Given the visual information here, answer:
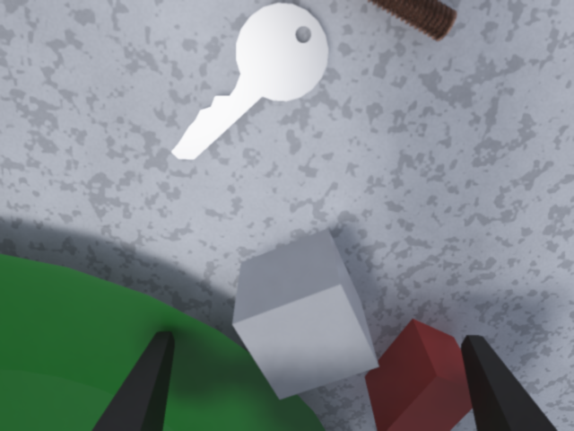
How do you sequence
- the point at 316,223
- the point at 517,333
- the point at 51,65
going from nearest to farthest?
the point at 51,65, the point at 316,223, the point at 517,333

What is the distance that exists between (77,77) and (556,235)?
0.486ft

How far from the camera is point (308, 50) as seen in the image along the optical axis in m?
0.110

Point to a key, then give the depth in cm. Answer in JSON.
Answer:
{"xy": [263, 71], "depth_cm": 11.2}

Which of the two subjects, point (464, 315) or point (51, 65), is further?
point (464, 315)

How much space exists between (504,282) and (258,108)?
0.099 m

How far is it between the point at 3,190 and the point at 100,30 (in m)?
0.056

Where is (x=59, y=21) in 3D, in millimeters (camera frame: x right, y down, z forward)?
(-56, -48, 108)

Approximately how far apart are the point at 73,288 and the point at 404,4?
115mm

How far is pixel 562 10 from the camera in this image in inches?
4.31

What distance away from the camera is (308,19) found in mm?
106

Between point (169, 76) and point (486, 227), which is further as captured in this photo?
point (486, 227)

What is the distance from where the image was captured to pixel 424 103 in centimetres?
11.9

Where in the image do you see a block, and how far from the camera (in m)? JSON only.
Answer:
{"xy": [419, 382], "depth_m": 0.134}

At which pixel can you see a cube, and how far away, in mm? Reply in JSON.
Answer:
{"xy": [302, 316], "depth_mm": 112}

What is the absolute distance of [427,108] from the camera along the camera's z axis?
12.0cm

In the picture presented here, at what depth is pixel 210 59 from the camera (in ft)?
0.371

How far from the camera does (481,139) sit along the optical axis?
124mm

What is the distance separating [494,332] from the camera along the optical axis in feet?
0.508

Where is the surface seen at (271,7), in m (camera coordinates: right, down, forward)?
(-0.004, -0.050, 0.105)
